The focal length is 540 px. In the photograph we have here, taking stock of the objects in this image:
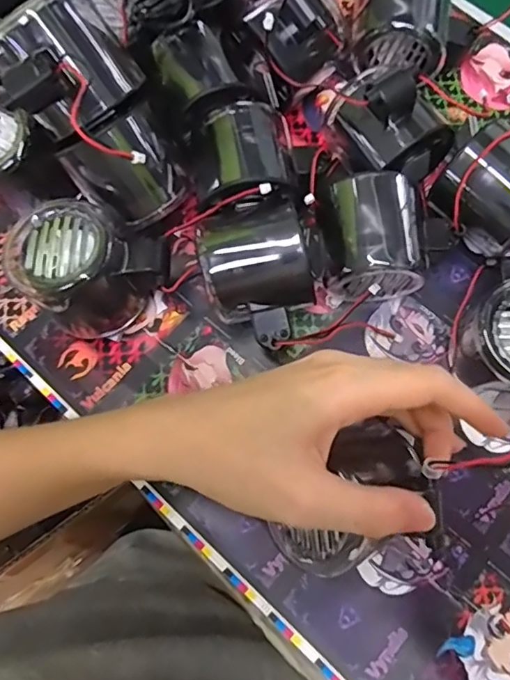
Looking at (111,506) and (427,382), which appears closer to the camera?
(427,382)

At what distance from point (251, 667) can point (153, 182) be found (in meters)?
0.305

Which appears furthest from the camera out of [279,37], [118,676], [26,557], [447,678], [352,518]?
[26,557]

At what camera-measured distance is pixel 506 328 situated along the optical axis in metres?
0.246

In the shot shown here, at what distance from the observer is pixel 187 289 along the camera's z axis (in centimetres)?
32.1

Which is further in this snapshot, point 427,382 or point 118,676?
point 118,676

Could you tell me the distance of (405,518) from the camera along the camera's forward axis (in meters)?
0.200

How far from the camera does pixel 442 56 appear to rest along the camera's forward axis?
309 millimetres

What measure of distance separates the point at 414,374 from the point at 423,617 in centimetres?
13.8

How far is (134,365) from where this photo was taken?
0.313 m

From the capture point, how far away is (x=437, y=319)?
301 millimetres

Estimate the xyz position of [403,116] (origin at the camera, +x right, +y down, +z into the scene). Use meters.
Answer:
(0.078, -0.117, 0.270)

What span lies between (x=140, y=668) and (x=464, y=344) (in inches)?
9.38

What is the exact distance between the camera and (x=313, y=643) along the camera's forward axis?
262 mm

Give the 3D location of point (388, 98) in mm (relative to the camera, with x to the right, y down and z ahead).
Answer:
(67, -120, 258)

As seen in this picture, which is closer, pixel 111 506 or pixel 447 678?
pixel 447 678

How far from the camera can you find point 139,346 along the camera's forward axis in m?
0.315

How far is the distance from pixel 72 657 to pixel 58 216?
0.210 m

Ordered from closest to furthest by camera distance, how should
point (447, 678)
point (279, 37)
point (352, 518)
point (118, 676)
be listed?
point (352, 518), point (447, 678), point (118, 676), point (279, 37)

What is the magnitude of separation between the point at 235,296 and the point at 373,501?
12.8cm

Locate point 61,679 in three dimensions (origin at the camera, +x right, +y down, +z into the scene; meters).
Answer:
(-0.083, 0.147, 0.248)

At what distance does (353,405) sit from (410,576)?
4.90 inches

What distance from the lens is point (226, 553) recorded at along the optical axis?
28.0 centimetres
